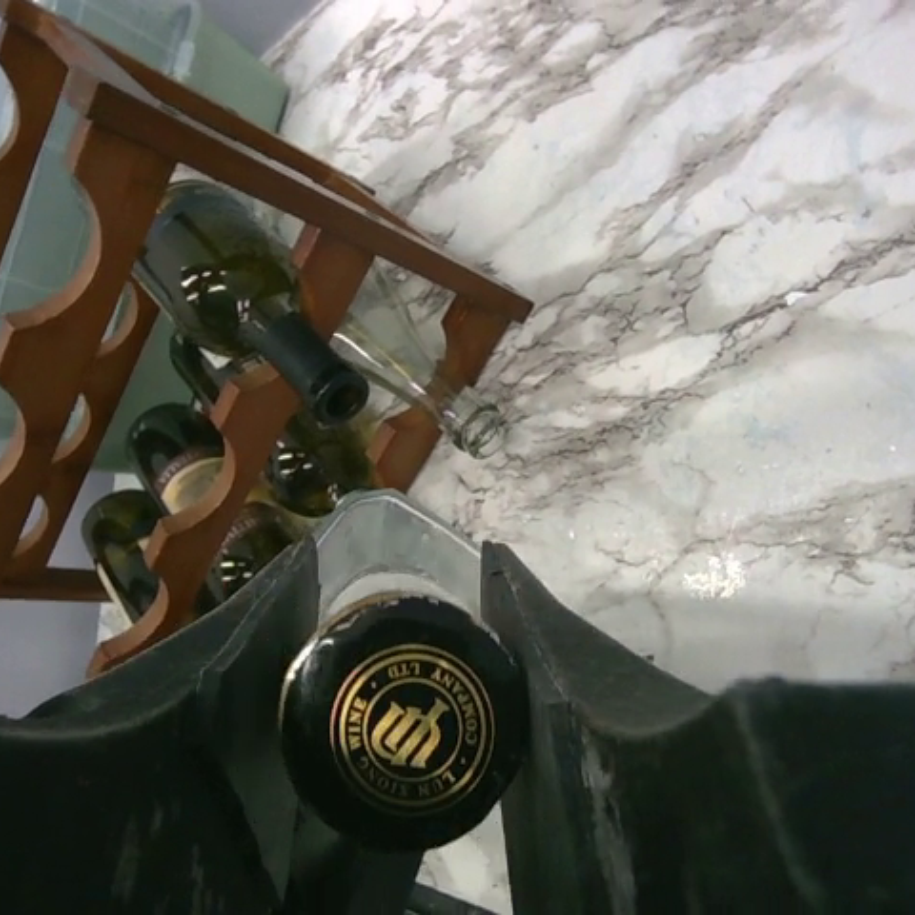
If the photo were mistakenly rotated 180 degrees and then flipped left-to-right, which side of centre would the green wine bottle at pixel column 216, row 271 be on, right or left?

left

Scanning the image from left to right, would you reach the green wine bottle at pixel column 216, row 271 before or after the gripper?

before

